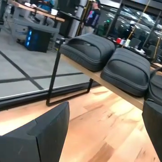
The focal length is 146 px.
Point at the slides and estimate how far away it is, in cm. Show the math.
Position in the image: (129, 69)
Opposite edges: (108, 61), (148, 81)
Apparent size = sqrt((148 - 108)^2 + (81 - 61)^2) = 45 px
Physical size: about 8.7 cm
Depth = focal length * physical size / apparent size = 146 * 8.7 / 45 = 28.2 cm
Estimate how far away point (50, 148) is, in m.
0.070
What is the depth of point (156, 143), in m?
0.086
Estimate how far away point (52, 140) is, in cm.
7.2
